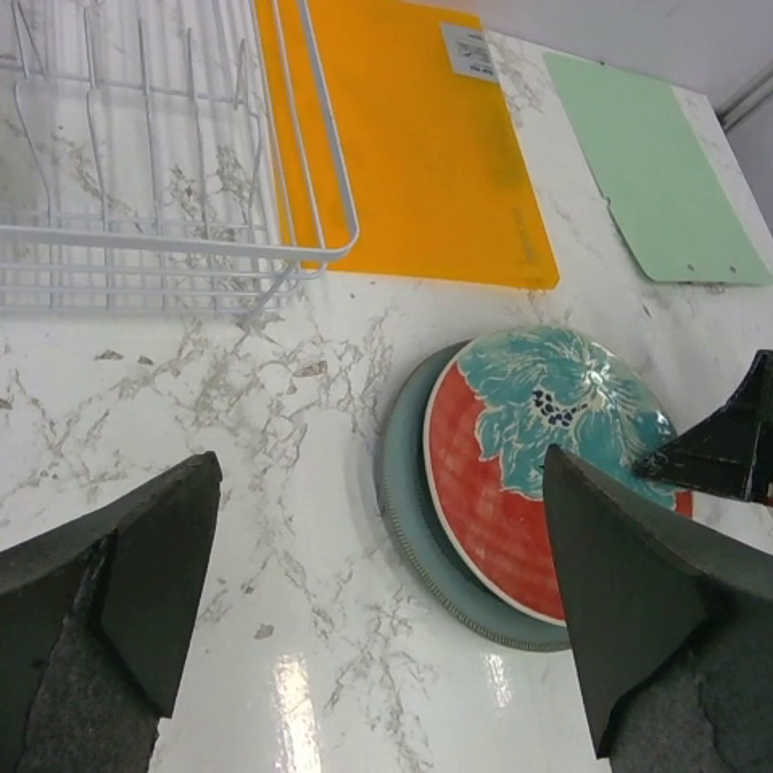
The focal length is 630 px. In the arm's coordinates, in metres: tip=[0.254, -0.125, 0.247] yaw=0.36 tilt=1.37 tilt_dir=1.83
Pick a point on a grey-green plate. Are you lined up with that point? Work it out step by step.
Grey-green plate: pixel (417, 532)
Going straight down, the gripper lands at: (203, 603)
Offset right in the picture ≈ 0.122 m
Offset up in the picture ≈ 0.046 m
Picture right, in the arm's axes = (cos(yaw), sin(yaw)) = (cos(0.36), sin(0.36)) = (0.936, 0.352)
Picture up, in the arm's axes = (-sin(yaw), cos(yaw)) = (-0.352, 0.936)
Move = offset right · picture right + offset up · picture up = 0.122 · (0.936, 0.352) + 0.046 · (-0.352, 0.936) = (0.098, 0.086) m
Goal = tip + move = (0.254, -0.125) + (0.098, 0.086) = (0.352, -0.039) m
Length of the move = √(0.098² + 0.086²) = 0.130 m
Lined up (within 0.02 m)? 0.130 ≥ 0.02, so no
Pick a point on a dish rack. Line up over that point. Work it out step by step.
Dish rack: pixel (139, 184)
Going straight down, the gripper lands at: (203, 603)
Offset right in the picture ≈ -0.078 m
Offset up in the picture ≈ 0.265 m
Picture right, in the arm's axes = (cos(yaw), sin(yaw)) = (cos(0.36), sin(0.36)) = (0.936, 0.352)
Picture up, in the arm's axes = (-sin(yaw), cos(yaw)) = (-0.352, 0.936)
Move = offset right · picture right + offset up · picture up = -0.078 · (0.936, 0.352) + 0.265 · (-0.352, 0.936) = (-0.166, 0.221) m
Goal = tip + move = (0.254, -0.125) + (-0.166, 0.221) = (0.088, 0.096) m
Length of the move = √((-0.166)² + 0.221²) = 0.276 m
Already lined up (within 0.02 m)? 0.276 ≥ 0.02, so no
